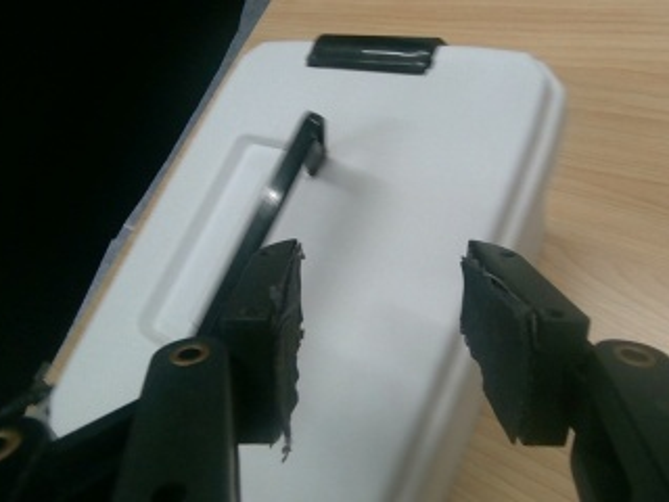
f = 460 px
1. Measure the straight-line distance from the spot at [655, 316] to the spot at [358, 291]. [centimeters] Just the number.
18.4
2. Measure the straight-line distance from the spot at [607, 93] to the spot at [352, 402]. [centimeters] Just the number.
28.2
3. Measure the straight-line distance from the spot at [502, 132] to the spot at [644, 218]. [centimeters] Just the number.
15.5
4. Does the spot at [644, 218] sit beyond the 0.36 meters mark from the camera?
No
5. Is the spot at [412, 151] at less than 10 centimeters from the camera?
No
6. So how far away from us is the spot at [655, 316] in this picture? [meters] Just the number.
0.246
